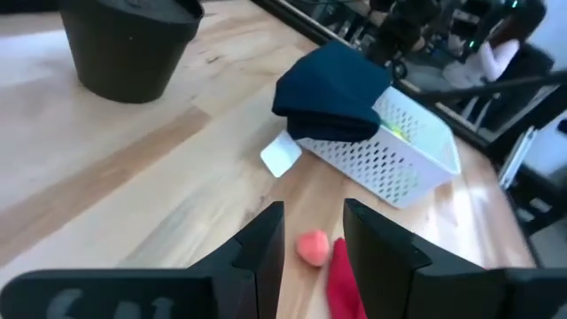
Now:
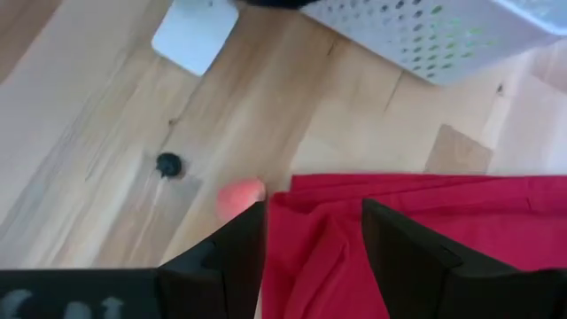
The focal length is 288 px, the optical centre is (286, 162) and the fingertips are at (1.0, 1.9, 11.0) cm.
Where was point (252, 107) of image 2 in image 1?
[306, 199]
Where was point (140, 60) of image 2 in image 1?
[245, 162]
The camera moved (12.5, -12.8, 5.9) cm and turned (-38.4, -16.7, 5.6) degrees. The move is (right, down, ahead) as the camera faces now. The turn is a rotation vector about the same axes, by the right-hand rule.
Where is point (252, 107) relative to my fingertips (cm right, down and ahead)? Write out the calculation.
In image 1: (306, 199)
Lens distortion: small
Without the rotation = (306, 199) rotated by (38.4, 16.7, -5.6) degrees = (403, -26)
Shift in x = 403 - 252 = 151 px
Pixels from centre = 403 - 286 = 117 px
Depth = (focal length * move right - pixels from centre * move ahead) / shift = (288 * 12.5 - 117 * 5.9) / 151 = (3600 - 690.3) / 151 = 2909.7 / 151 = 19.3 cm
Right of the camera = (x - centre x) * depth / focal length = (252 - 286) * 19.3 / 288 = -2.3 cm
Down from the camera = (y - centre y) * depth / focal length = (107 - 162) * 19.3 / 288 = -3.7 cm
Offset = (right, down, depth) - fingertips = (-2.3, -3.7, 19.3) - (1.0, 1.9, 11.0) = (-3.3, -5.6, 8.3) cm
If I closed now, would that point be between the fingertips? no
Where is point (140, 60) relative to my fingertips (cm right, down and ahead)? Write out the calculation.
In image 1: (245, 162)
Lens distortion: small
Without the rotation = (245, 162) rotated by (38.4, 16.7, -5.6) degrees = (322, -67)
Shift in x = 322 - 140 = 182 px
Pixels from centre = 322 - 286 = 36 px
Depth = (focal length * move right - pixels from centre * move ahead) / shift = (288 * 12.5 - 36 * 5.9) / 182 = (3600 - 212.4) / 182 = 3387.6 / 182 = 18.6 cm
Right of the camera = (x - centre x) * depth / focal length = (140 - 286) * 18.6 / 288 = -9.4 cm
Down from the camera = (y - centre y) * depth / focal length = (60 - 162) * 18.6 / 288 = -6.6 cm
Offset = (right, down, depth) - fingertips = (-9.4, -6.6, 18.6) - (1.0, 1.9, 11.0) = (-10.4, -8.5, 7.6) cm
If I closed now, would that point be between the fingertips? no
